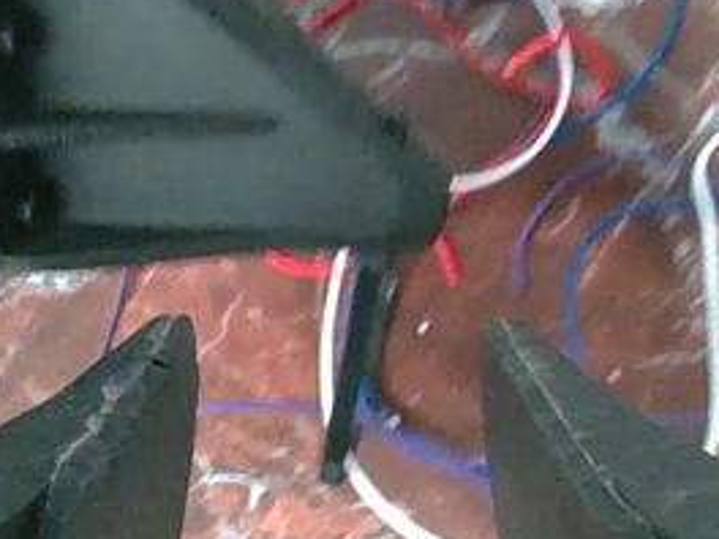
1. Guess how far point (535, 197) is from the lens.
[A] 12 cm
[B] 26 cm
B
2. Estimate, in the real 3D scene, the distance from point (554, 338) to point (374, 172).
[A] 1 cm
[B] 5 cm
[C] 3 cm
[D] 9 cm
D
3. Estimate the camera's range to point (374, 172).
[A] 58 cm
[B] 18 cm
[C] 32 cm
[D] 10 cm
B
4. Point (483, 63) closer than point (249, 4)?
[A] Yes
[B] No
B
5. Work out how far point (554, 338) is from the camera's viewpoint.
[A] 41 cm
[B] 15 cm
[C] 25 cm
C
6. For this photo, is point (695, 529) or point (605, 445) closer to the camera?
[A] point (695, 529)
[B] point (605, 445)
A
